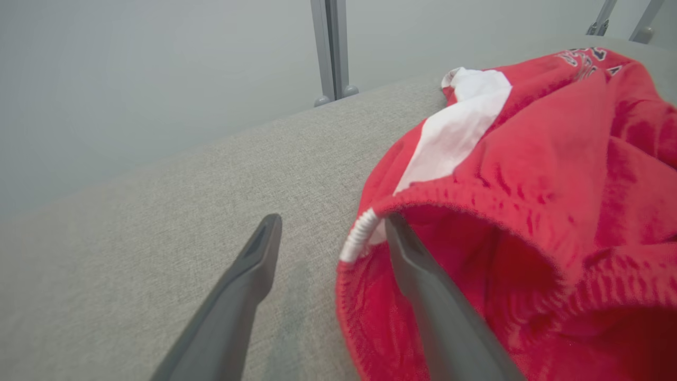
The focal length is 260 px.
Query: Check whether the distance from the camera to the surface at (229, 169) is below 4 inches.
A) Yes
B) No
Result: B
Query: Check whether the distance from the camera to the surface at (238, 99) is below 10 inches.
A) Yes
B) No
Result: B
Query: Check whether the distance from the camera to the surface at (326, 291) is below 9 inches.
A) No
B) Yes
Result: B
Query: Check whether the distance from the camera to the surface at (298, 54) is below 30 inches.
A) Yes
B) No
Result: A
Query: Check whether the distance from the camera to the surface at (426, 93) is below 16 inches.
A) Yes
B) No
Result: A
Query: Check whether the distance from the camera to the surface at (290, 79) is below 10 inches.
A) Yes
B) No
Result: B
